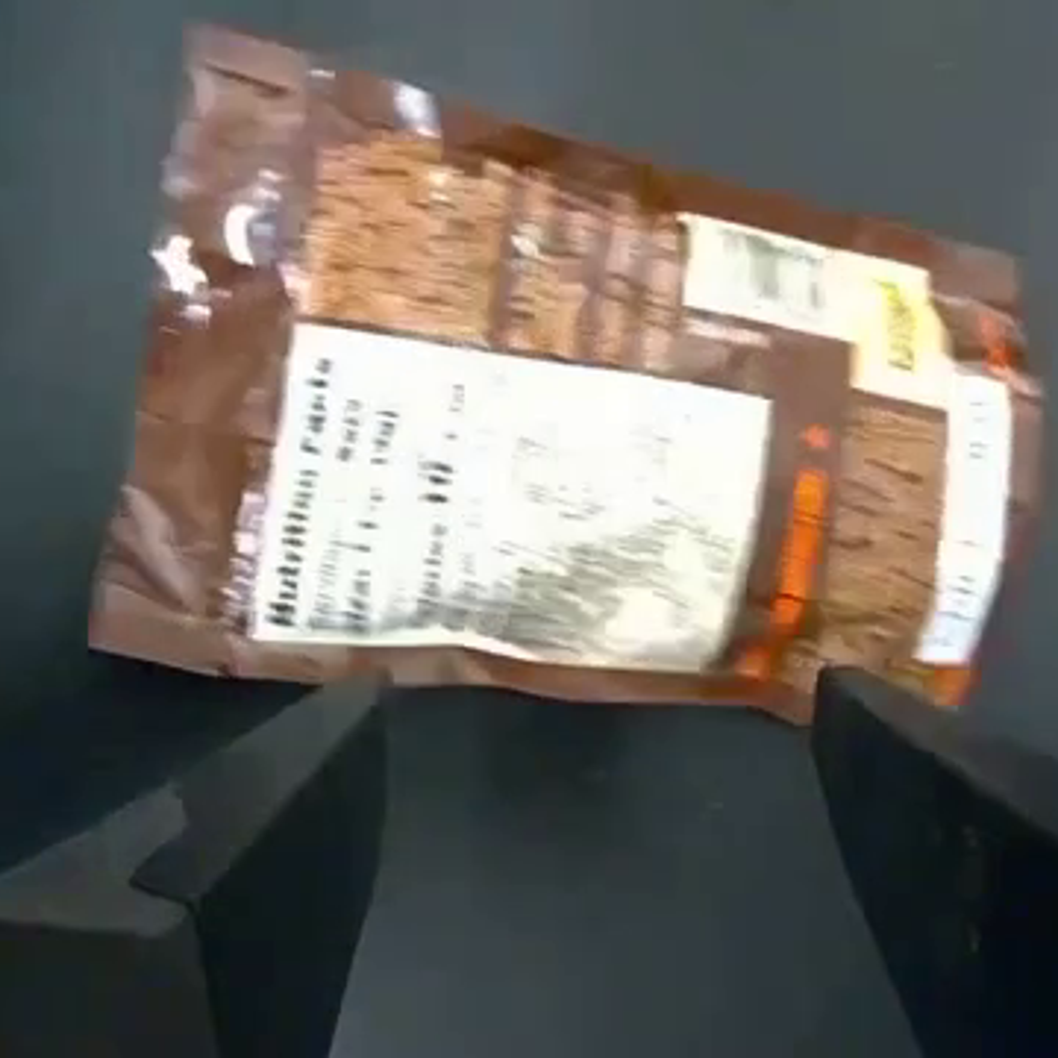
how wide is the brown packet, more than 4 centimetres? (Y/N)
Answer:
Y
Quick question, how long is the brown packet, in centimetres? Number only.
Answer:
12.3
